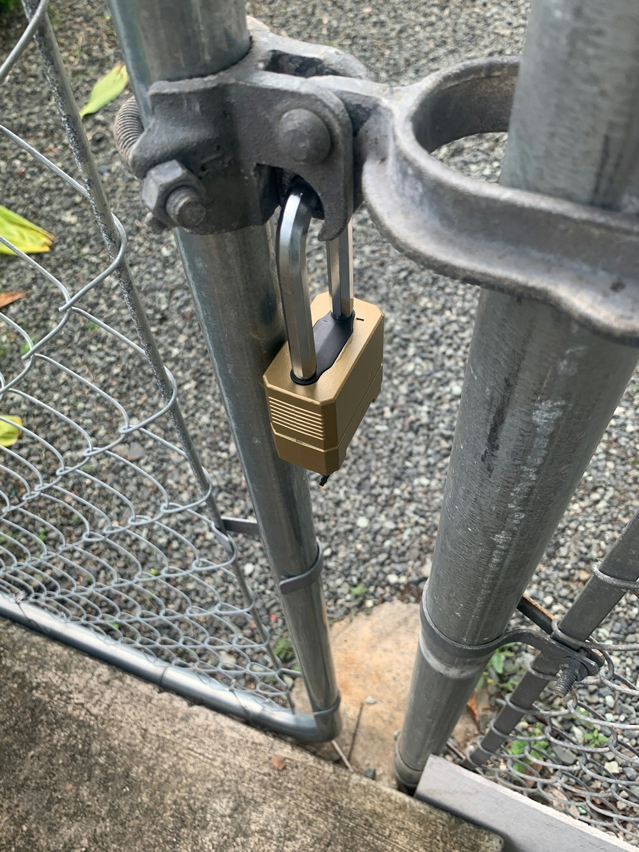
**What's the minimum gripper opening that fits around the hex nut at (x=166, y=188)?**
1.6 cm

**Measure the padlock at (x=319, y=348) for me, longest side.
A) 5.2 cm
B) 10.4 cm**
B) 10.4 cm

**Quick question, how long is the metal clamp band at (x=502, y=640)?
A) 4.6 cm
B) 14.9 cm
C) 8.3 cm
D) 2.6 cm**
C) 8.3 cm

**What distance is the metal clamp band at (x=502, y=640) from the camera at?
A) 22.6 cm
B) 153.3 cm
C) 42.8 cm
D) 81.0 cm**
C) 42.8 cm

